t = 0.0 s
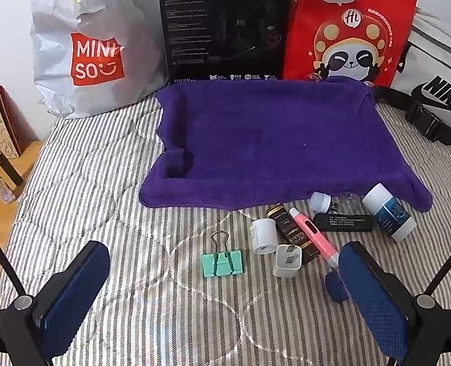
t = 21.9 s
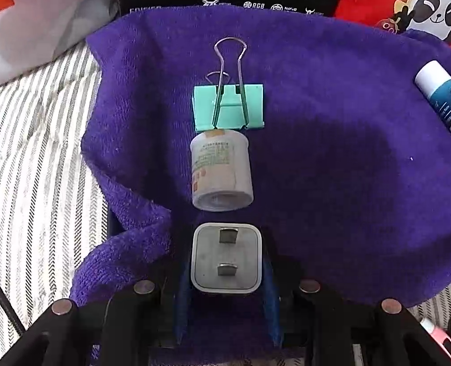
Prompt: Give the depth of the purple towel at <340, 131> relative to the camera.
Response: 17.0 centimetres

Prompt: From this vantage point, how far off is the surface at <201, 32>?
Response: 17.1 centimetres

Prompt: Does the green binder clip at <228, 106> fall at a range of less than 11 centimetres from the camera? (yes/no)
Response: no

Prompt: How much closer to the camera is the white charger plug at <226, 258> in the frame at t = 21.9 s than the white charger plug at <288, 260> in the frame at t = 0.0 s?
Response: 16.6 centimetres

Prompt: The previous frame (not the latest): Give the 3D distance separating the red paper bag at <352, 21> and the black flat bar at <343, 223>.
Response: 32.6 centimetres

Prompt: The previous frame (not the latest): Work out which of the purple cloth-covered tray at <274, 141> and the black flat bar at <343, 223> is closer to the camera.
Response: the black flat bar

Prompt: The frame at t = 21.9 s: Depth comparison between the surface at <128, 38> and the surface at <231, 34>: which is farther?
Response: the surface at <231, 34>

